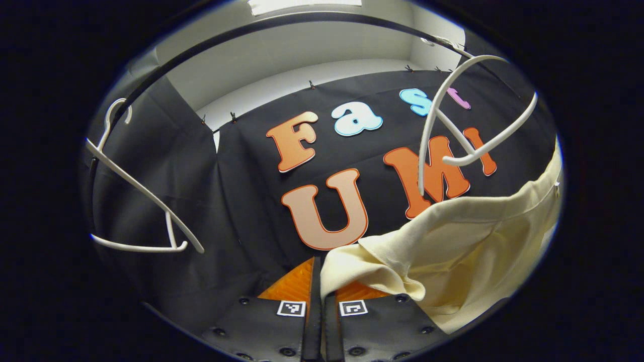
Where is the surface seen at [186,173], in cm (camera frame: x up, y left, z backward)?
(4.9, 55.1, -48.5)

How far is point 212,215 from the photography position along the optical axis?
1.800 feet

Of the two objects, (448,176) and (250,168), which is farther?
(250,168)

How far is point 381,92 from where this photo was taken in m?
0.672

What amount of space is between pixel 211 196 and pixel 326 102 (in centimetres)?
78.4

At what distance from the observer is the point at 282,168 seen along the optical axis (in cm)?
68.0

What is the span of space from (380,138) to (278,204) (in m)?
0.528

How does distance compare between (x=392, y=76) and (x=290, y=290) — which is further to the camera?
(x=392, y=76)

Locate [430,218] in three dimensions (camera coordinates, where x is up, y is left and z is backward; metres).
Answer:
(-0.039, -0.106, -0.129)

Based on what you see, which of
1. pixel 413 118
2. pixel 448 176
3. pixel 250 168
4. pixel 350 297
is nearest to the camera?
pixel 350 297

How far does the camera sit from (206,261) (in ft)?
1.318

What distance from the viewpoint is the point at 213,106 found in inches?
41.75

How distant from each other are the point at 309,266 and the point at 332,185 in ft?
1.633

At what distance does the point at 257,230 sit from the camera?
0.625m

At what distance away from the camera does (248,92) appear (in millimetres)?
1085

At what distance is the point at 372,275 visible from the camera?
0.091m

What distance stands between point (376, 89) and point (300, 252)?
0.963m

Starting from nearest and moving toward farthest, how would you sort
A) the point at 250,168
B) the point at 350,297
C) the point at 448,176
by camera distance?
the point at 350,297 → the point at 448,176 → the point at 250,168

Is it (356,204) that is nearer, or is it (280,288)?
(280,288)

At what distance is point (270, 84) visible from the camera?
3.626 ft

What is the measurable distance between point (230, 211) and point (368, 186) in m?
0.603

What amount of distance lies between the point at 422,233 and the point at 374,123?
642 mm

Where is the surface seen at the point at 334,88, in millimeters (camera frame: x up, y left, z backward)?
(634, -73, -791)
